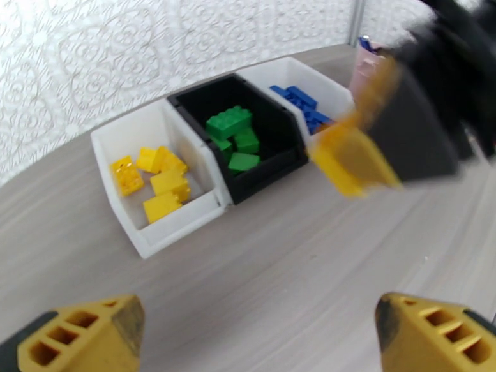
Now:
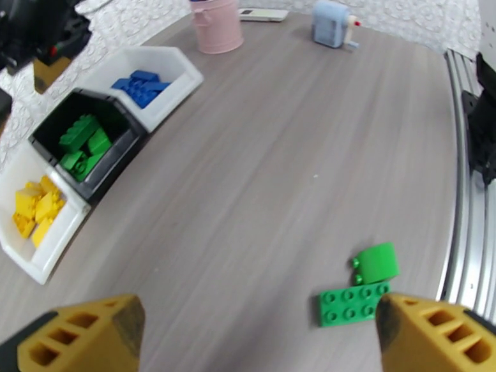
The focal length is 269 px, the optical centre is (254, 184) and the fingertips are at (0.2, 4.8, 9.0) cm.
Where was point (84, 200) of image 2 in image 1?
[231, 198]
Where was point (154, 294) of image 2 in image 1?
[277, 312]
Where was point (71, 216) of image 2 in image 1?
[212, 207]
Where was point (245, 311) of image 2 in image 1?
[348, 350]
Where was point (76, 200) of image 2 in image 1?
[223, 193]
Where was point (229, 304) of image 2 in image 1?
[338, 341]
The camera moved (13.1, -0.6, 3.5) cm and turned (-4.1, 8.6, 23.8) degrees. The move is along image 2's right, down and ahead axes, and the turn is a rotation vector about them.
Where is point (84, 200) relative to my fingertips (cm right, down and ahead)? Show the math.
Same point in image 1: (231, 198)
Lens distortion: too large to triangulate
Depth by eye ≈ 26.1 cm
Right of the camera ≈ -19.7 cm
Down from the camera ≈ 1.8 cm
From the fingertips = (right, down, depth) − fingertips = (-19.7, 1.8, 26.1) − (0.2, 4.8, 9.0) = (-19.9, -3.0, 17.1) cm
Would closing now pinch that exact spot? no
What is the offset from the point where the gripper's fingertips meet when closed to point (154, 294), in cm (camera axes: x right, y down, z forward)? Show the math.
Same point in image 1: (277, 312)
Lens distortion: too large to triangulate
Depth by eye ≈ 23.1 cm
Right of the camera ≈ -9.8 cm
Down from the camera ≈ 10.7 cm
From the fingertips = (right, down, depth) − fingertips = (-9.8, 10.7, 23.1) − (0.2, 4.8, 9.0) = (-10.0, 5.9, 14.1) cm
Would closing now pinch that exact spot? no
